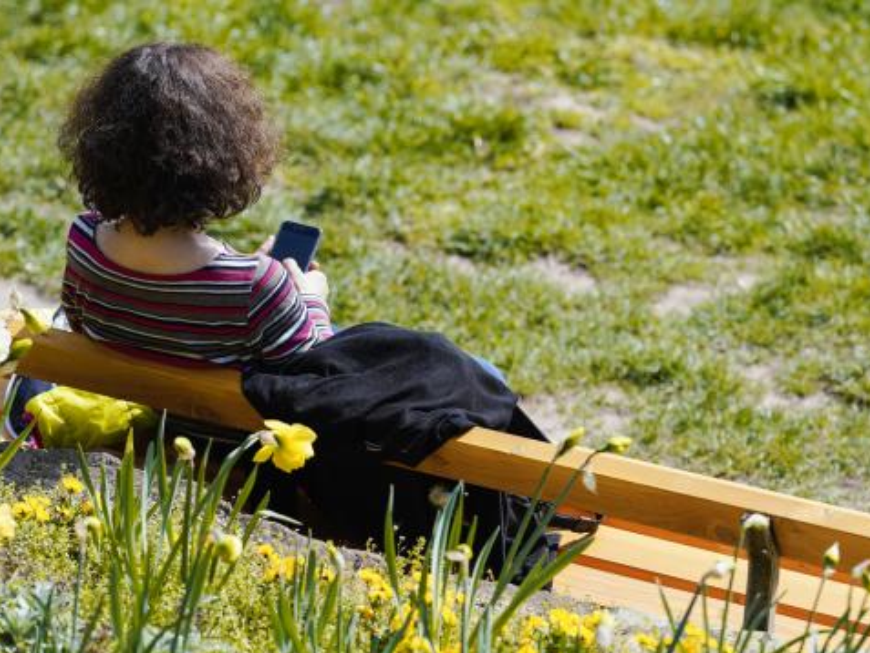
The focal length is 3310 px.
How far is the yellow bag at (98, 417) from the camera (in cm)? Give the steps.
Edges: (25, 412), (153, 420)
Actual span ~ 27.9 cm
Span in pixels = sqrt((153 - 25)**2 + (420 - 412)**2) = 128 px
Depth = focal length * actual span / span in pixels = 3310 * 27.9 / 128 = 721.5 cm
